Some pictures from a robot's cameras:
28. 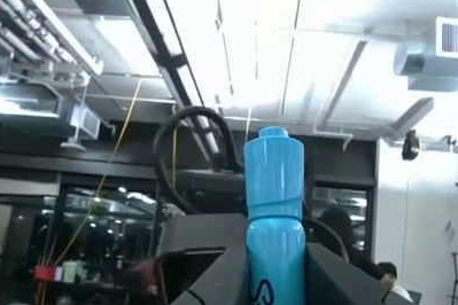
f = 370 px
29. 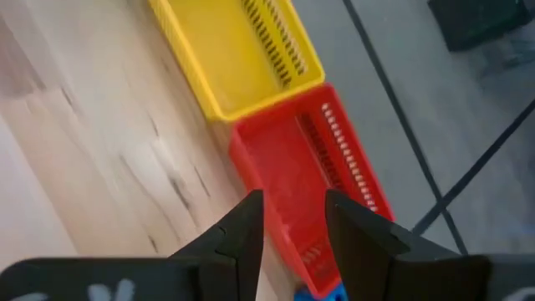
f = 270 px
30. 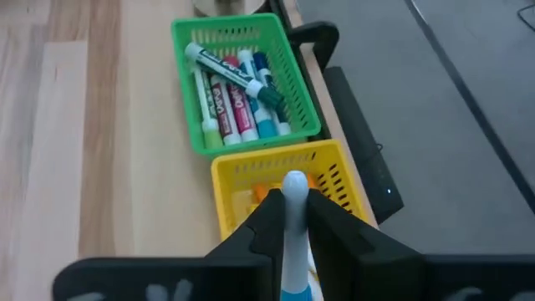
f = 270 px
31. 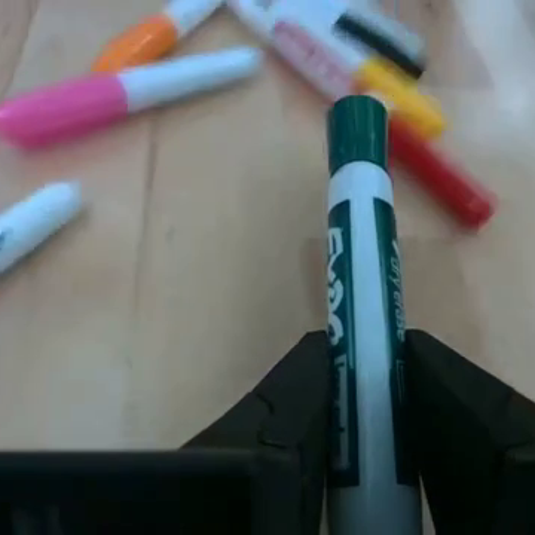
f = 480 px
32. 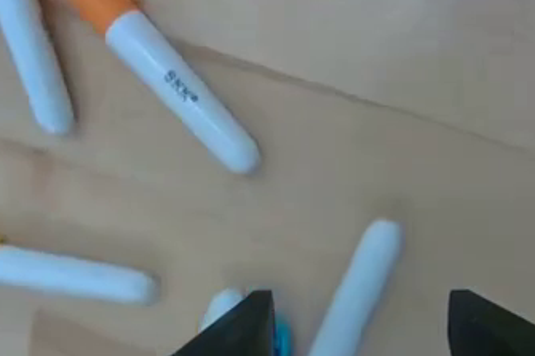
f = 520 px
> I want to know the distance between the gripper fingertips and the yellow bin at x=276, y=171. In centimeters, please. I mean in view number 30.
14.7
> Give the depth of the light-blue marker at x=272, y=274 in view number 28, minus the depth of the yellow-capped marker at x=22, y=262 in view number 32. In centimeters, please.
-5.9
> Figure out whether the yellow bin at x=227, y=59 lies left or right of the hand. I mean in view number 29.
left
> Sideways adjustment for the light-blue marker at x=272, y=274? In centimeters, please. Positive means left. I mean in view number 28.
0.3
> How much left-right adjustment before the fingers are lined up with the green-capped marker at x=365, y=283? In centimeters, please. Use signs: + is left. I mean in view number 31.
0.2
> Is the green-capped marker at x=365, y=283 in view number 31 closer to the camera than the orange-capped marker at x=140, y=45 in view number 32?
Yes.
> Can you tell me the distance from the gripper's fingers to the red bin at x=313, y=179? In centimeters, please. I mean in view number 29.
18.8
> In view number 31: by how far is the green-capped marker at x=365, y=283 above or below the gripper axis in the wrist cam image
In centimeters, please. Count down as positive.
-1.8
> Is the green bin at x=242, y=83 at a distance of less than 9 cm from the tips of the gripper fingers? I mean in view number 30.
No.
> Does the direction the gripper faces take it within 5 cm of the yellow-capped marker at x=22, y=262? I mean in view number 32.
No.
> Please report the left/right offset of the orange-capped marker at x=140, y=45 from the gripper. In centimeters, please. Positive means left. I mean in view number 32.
5.5
